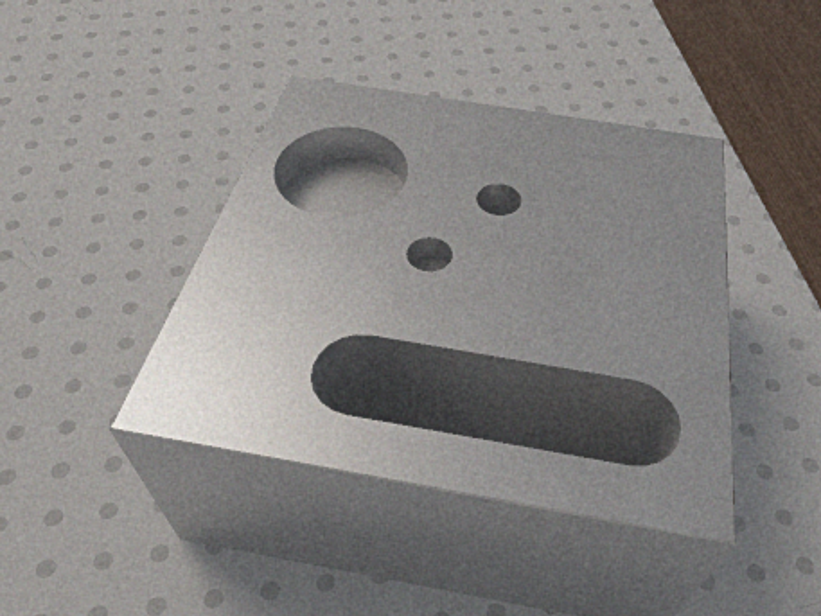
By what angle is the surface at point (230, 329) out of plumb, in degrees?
90

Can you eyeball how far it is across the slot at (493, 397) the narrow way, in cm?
2.7

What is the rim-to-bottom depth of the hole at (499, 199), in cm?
1.0

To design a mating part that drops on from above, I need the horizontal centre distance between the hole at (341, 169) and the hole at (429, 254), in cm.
4.7

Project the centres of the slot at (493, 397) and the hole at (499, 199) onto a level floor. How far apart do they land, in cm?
7.6

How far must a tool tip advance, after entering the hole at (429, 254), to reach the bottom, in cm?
0.9

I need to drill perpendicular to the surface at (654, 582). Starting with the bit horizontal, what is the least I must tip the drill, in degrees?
0

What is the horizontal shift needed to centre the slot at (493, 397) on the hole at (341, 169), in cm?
10.0

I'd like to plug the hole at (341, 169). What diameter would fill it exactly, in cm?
4.4

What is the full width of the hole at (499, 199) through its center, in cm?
1.5

